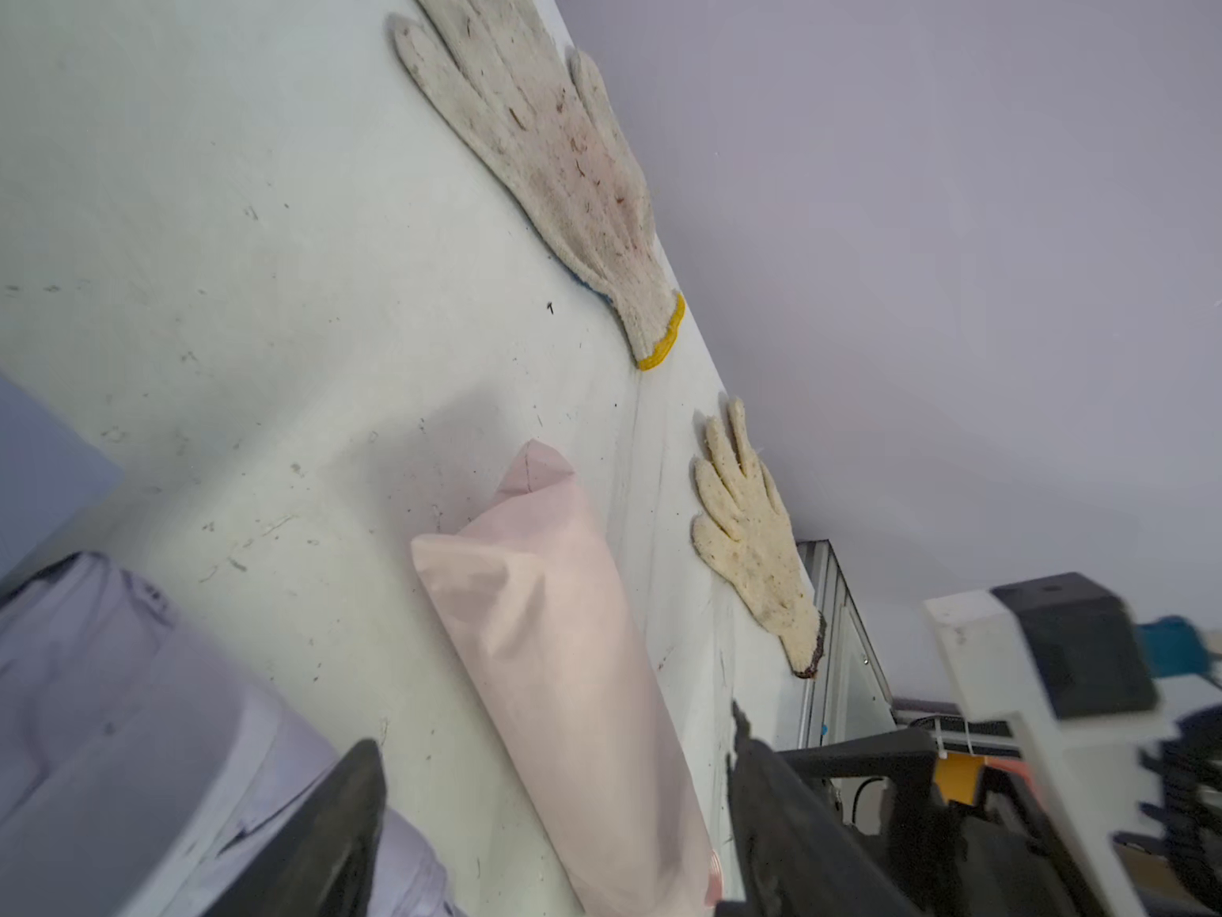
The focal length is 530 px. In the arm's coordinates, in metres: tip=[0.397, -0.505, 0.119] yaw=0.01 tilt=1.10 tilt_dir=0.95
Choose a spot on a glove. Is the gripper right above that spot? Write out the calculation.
Glove: pixel (741, 536)
Spot straight below the gripper: (329, 733)
Gap right in the picture ~ 0.282 m
Gap up in the picture ~ 0.098 m
Picture right, in the arm's axes = (cos(yaw), sin(yaw)) = (cos(0.01), sin(0.01)) = (1.000, 0.010)
Picture up, in the arm's axes = (-sin(yaw), cos(yaw)) = (-0.010, 1.000)
Move = gap right * picture right + gap up * picture up = 0.282 * (1.000, 0.010) + 0.098 * (-0.010, 1.000) = (0.281, 0.101) m
Goal = tip + move = (0.397, -0.505) + (0.281, 0.101) = (0.678, -0.404) m
Length of the move = sqrt(0.281**2 + 0.101**2) = 0.299 m
Lined up (within 0.02 m)? 0.299 >= 0.02, so no
